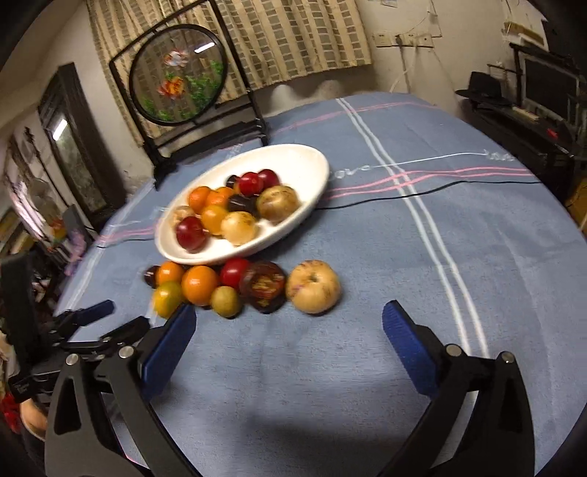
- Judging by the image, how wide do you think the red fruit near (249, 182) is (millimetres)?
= 29
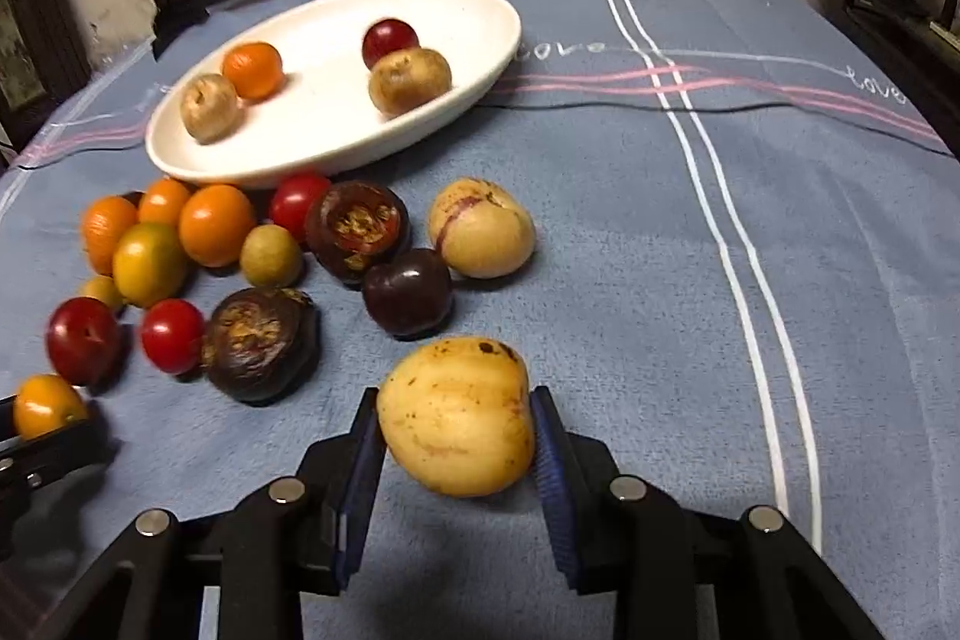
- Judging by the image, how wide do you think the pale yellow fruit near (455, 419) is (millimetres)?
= 32
